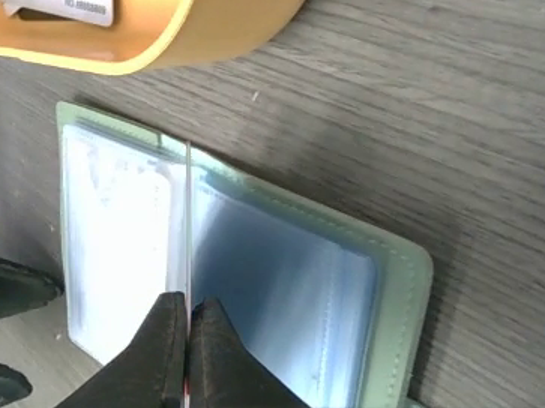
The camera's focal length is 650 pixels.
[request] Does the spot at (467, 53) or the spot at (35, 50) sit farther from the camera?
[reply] the spot at (35, 50)
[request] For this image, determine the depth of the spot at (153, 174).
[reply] about 203 millimetres
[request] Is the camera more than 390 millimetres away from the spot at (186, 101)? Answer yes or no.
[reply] no
